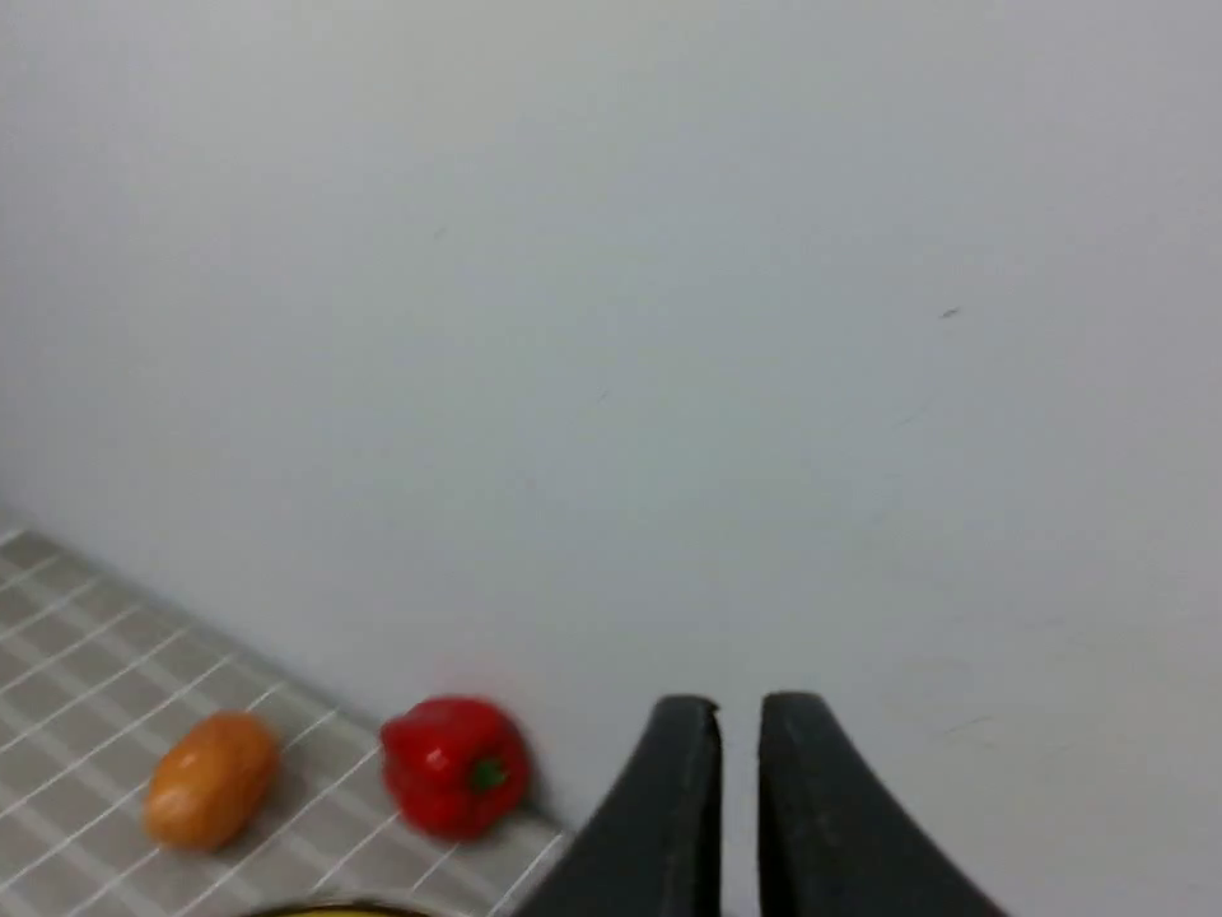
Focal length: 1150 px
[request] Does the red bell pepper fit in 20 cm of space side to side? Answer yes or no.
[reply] yes
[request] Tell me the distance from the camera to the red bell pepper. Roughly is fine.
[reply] The red bell pepper sits about 69 cm away.
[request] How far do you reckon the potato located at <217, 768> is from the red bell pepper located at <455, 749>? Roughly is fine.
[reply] ~14 cm
